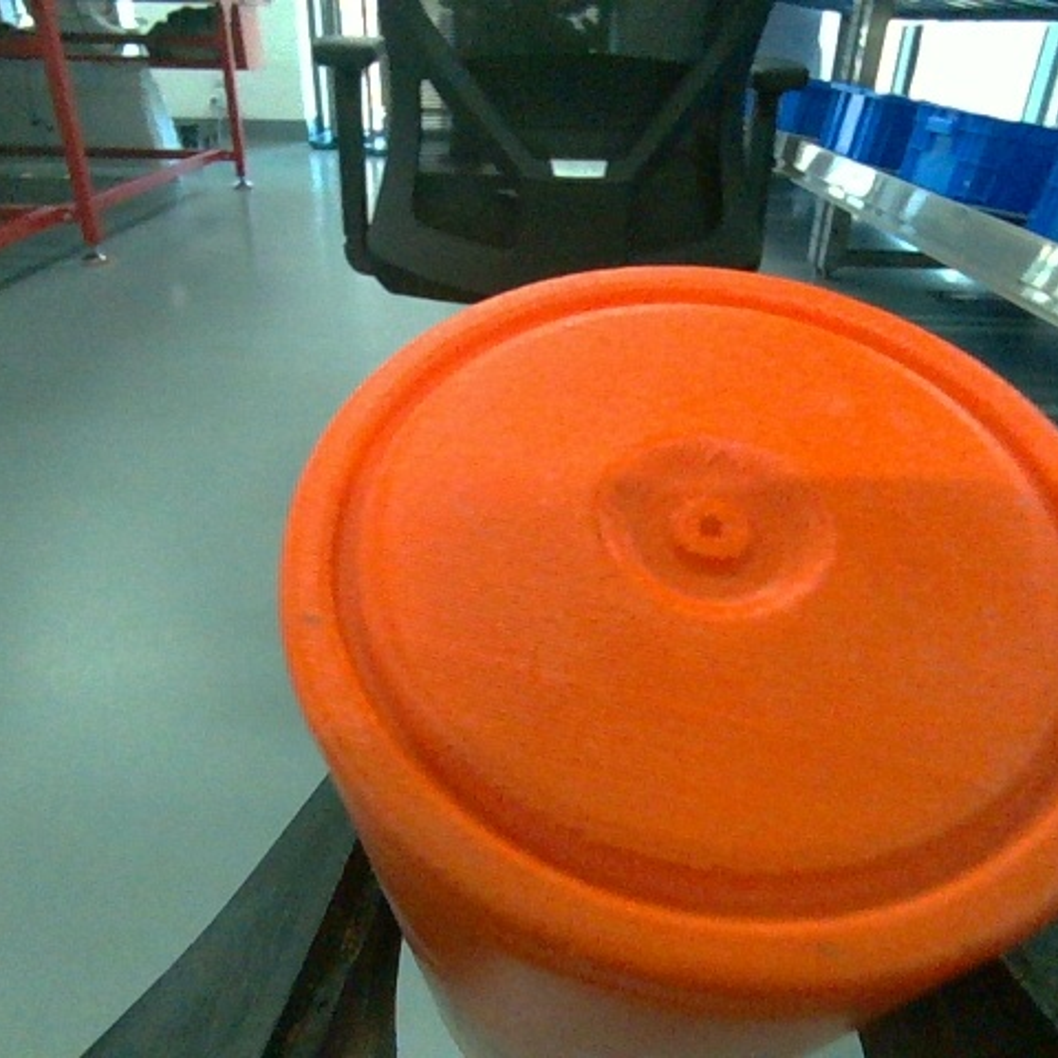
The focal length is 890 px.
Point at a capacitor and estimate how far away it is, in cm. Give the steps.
Pixel: (719, 620)
Opposite edges: (556, 280), (896, 1006)
Apparent size = √((896 - 556)² + (1006 - 280)²) = 802 px
Physical size ≈ 5.7 cm
Distance = focal length · physical size / apparent size = 890 · 5.7 / 802 = 6.3 cm
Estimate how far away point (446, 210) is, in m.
1.022
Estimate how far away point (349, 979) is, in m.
0.069
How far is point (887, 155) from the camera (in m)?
1.961
